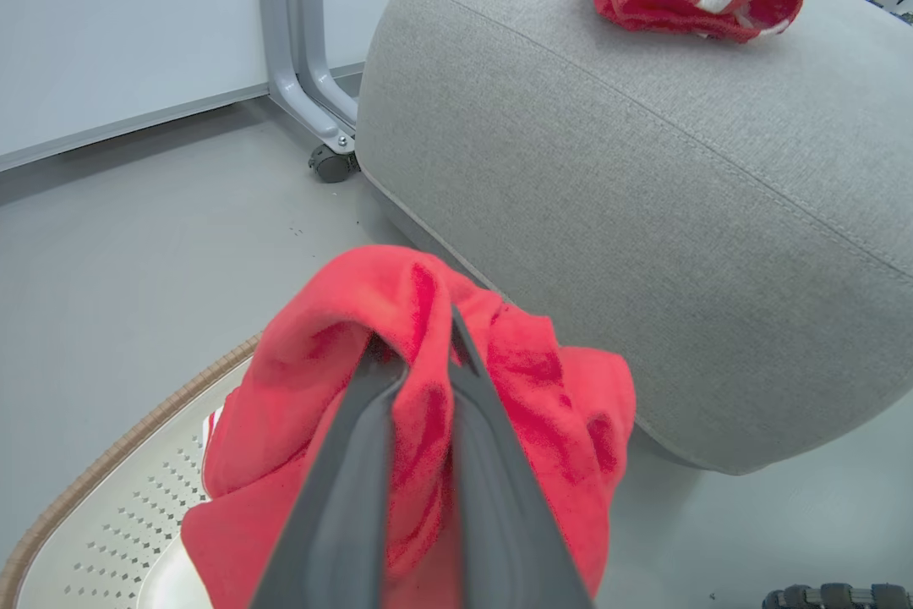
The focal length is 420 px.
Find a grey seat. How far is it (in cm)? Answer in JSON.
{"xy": [671, 212], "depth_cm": 28.5}
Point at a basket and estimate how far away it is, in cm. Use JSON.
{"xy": [114, 525], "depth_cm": 27.0}
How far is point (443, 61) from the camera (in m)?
0.371
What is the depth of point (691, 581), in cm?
41.1
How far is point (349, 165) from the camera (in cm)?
66.2
